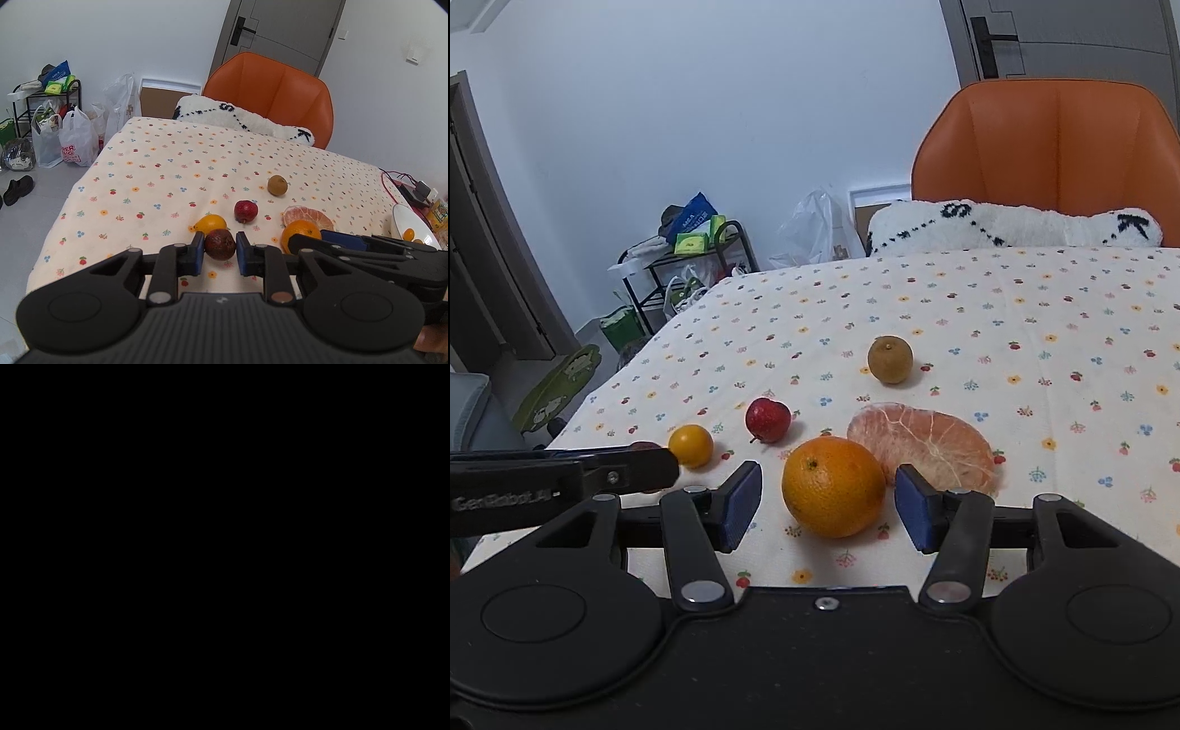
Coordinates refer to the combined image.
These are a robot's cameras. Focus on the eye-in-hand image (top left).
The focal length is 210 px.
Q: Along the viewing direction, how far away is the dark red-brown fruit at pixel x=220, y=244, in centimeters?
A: It's about 15 cm away.
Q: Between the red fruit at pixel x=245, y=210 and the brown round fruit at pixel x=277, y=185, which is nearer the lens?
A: The red fruit is in front.
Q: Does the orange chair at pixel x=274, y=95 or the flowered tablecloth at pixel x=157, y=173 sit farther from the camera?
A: I'd go with the orange chair.
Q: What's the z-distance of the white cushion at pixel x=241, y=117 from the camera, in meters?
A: About 0.64 m from the camera.
